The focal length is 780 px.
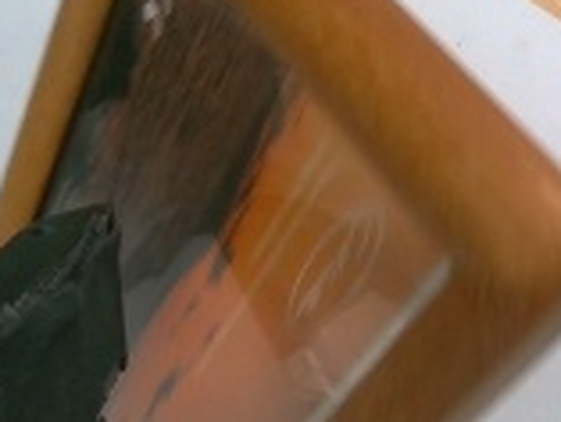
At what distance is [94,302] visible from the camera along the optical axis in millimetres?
87

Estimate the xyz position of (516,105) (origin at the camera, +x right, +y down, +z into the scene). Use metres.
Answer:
(0.104, -0.046, 0.335)

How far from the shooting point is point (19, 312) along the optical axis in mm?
73

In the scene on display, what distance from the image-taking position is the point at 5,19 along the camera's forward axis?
33.6 cm

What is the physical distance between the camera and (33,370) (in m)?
0.075

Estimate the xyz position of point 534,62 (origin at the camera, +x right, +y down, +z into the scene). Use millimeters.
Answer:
(117, -68, 350)

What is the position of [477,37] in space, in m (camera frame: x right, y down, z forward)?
(0.092, -0.081, 0.357)

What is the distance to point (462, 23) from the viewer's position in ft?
1.187

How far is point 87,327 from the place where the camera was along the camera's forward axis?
8.6 cm

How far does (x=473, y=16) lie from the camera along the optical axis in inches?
14.36

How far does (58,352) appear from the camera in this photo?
0.261ft

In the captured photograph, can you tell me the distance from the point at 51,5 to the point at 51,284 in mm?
293

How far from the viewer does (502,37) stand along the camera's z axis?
1.177 ft
